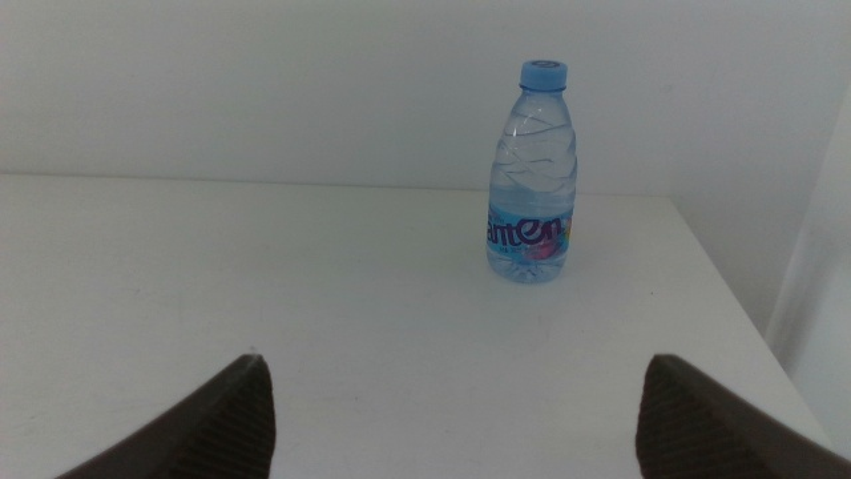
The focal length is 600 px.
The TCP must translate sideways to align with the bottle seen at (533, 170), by 69 mm to the right.
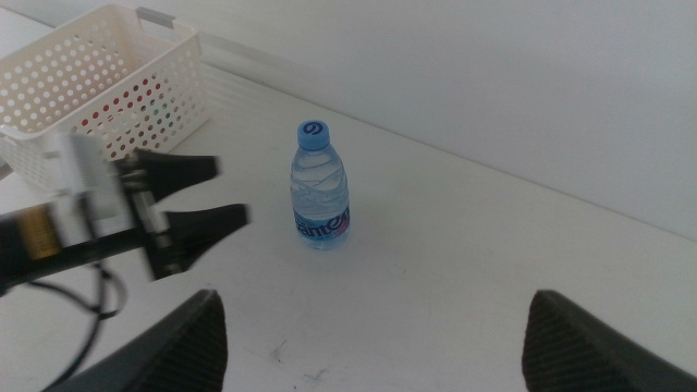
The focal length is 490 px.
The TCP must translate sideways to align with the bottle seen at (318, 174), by 39 mm to the left.
